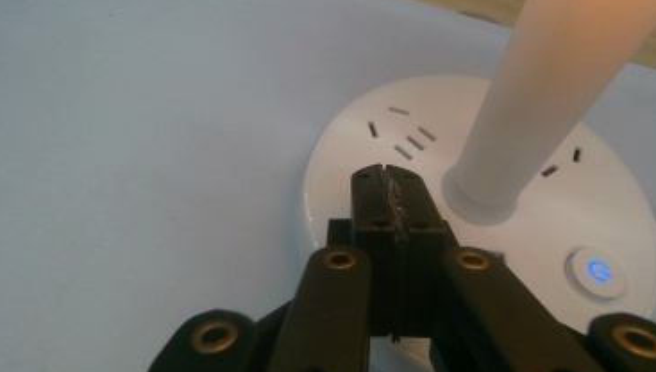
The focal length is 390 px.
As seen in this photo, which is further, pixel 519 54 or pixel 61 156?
pixel 61 156

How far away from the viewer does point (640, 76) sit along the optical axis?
19.9 cm

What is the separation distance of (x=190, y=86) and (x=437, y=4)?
0.180 metres

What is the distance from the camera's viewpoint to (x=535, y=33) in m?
0.073

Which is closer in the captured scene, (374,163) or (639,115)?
(374,163)

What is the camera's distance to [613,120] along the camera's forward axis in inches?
7.17

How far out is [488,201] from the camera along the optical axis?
0.115m

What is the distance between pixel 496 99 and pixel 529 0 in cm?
2.0

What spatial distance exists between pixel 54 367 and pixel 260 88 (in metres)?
0.134

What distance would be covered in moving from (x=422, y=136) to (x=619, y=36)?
7.5 centimetres

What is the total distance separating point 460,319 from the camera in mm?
62

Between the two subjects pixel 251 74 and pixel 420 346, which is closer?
pixel 420 346

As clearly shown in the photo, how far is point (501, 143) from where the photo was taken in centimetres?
9.4

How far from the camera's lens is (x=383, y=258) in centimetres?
7.6

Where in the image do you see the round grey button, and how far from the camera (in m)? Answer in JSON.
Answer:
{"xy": [597, 272], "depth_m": 0.108}

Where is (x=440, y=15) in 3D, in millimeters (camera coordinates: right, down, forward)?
(67, -102, 226)

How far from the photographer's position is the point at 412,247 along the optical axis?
0.075 meters

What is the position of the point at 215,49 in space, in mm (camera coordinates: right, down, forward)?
(-59, -72, 206)
